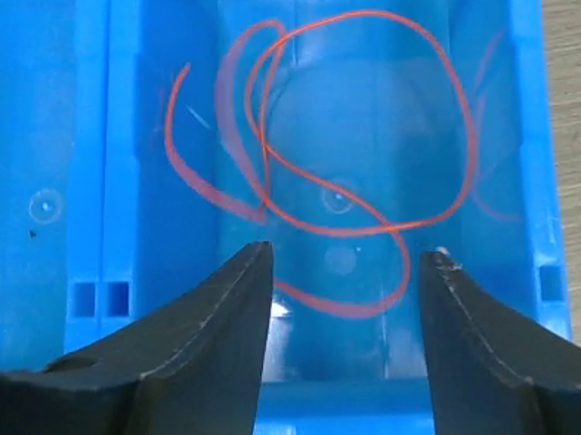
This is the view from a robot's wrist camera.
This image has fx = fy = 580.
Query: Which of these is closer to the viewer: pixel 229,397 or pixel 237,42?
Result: pixel 229,397
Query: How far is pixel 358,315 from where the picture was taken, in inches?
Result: 11.5
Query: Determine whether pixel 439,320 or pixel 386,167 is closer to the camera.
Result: pixel 439,320
